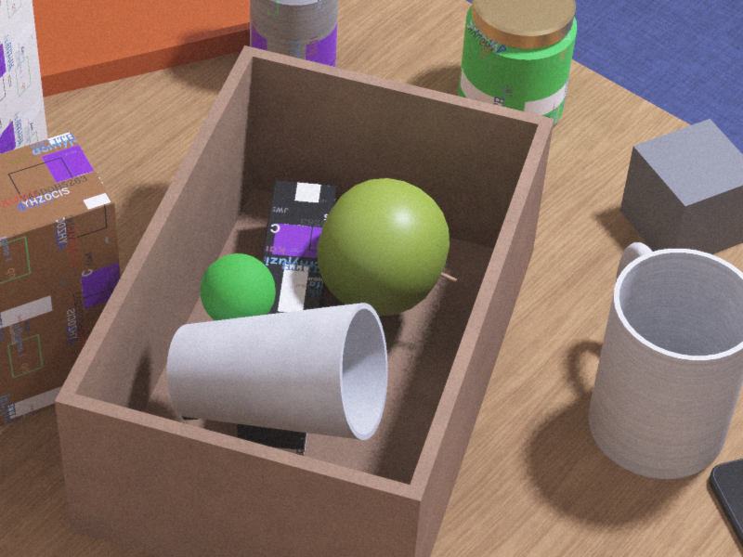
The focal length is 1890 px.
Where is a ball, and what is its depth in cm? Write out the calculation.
Pixel: (237, 288)
Edges: (199, 290), (273, 281)
Span in the image = √((273 - 199)² + (290 - 281)²) = 75 px
Actual span ≈ 4.2 cm
Distance from the camera = focal length × actual span / span in the image = 1890 × 4.2 / 75 = 105.8 cm
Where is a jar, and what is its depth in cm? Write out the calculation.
Pixel: (518, 54)
Edges: (463, 51), (570, 63)
Span in the image = √((570 - 463)² + (63 - 51)²) = 108 px
Actual span ≈ 7.3 cm
Distance from the camera = focal length × actual span / span in the image = 1890 × 7.3 / 108 = 127.8 cm
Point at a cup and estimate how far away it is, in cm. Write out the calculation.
Pixel: (284, 370)
Edges: (167, 371), (386, 371)
Span in the image = 386 - 167 = 219 px
Actual span ≈ 12.2 cm
Distance from the camera = focal length × actual span / span in the image = 1890 × 12.2 / 219 = 105.3 cm
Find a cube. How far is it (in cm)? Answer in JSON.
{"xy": [686, 190], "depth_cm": 120.5}
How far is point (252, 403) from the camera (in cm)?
102.2
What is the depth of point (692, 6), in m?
2.55
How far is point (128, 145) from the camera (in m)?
1.30
